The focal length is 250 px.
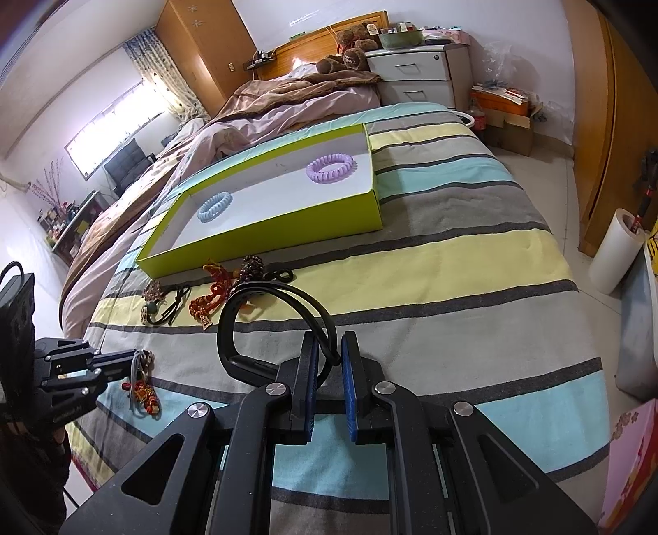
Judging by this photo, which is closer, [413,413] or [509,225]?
[413,413]

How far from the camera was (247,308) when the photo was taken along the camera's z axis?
17.8 centimetres

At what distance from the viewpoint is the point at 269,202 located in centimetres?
26.1

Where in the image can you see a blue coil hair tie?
(214, 206)

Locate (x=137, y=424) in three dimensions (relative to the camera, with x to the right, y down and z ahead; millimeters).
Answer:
(-159, 125, 140)

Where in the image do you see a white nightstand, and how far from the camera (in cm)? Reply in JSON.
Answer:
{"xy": [419, 74], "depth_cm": 78.7}

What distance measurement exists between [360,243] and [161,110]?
3.180 metres

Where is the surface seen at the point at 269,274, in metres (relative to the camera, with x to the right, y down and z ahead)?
(-0.043, -0.001, 0.189)

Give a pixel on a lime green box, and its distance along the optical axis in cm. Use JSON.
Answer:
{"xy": [263, 234], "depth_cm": 19.1}

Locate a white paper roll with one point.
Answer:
(615, 251)

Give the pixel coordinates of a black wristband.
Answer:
(246, 304)

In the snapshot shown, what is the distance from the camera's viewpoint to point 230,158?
1.413 feet

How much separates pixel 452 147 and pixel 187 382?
1.056 ft

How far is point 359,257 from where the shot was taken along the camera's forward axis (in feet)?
0.563

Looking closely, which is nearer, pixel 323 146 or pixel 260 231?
pixel 260 231

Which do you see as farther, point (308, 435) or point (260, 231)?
point (260, 231)

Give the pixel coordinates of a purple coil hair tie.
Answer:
(331, 165)

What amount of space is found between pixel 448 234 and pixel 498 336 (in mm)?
78

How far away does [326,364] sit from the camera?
0.120 m

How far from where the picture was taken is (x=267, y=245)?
0.200 m

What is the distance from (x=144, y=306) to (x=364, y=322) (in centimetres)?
22.0

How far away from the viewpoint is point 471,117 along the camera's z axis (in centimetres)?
76.1

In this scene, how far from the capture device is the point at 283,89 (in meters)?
1.075
